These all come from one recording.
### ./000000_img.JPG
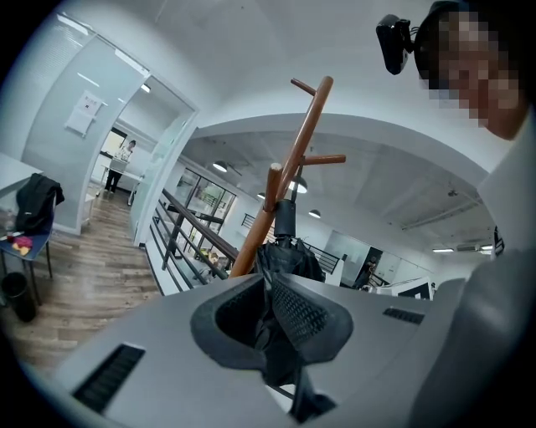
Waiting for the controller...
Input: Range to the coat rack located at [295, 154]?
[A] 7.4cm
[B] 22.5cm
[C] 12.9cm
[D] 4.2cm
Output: B
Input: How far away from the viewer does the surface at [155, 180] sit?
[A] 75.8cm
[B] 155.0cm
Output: B
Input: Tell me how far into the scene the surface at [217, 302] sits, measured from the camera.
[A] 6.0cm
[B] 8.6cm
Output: A
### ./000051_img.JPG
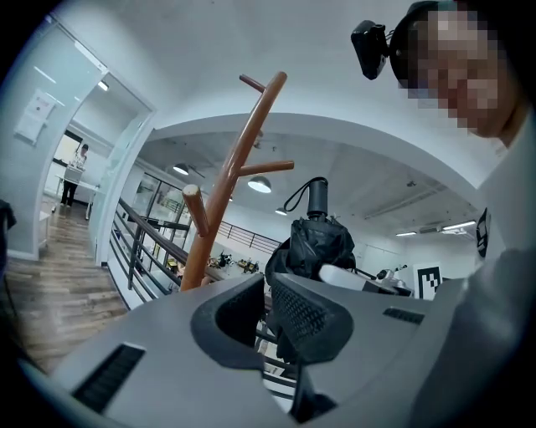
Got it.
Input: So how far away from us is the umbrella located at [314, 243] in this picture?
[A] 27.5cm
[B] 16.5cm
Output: B
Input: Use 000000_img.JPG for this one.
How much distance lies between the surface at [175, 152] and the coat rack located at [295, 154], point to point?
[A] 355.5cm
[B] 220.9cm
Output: B
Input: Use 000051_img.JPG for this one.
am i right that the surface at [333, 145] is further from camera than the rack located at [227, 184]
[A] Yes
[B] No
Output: A
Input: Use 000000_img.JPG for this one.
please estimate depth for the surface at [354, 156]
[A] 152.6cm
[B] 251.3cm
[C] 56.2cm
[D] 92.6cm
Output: B
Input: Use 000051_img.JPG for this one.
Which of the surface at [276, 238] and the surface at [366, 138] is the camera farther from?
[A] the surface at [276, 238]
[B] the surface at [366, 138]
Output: A
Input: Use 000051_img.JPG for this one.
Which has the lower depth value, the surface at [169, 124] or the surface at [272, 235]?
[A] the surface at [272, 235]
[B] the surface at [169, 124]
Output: B
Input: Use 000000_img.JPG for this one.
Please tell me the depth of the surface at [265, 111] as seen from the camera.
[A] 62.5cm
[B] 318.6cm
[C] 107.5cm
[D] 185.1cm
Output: C
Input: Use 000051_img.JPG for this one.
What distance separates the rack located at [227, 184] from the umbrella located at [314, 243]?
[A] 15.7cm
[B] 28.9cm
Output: A
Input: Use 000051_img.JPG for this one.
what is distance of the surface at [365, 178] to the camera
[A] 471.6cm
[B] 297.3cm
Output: B
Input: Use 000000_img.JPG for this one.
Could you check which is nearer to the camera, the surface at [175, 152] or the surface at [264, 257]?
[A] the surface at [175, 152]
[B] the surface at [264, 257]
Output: B
